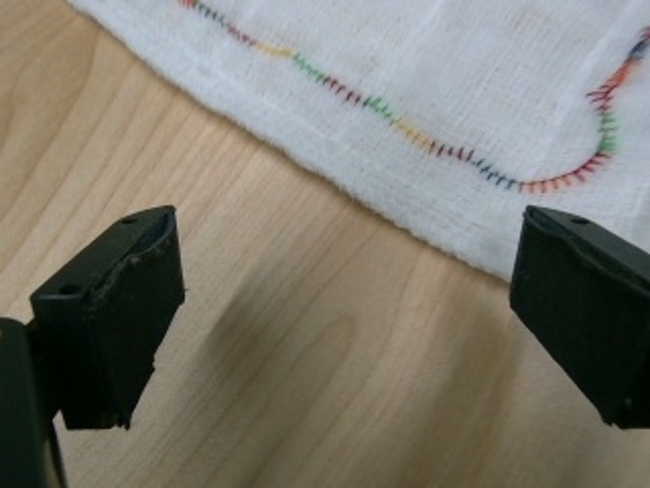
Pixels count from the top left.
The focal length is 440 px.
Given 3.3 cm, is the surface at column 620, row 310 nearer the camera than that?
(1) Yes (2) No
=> (2) No
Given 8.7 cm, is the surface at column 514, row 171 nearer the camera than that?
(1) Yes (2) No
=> (2) No
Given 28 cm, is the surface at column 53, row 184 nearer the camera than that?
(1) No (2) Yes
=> (2) Yes
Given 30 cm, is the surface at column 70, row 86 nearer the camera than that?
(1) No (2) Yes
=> (2) Yes
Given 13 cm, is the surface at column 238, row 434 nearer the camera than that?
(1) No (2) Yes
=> (2) Yes
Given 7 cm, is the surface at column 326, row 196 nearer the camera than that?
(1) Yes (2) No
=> (2) No
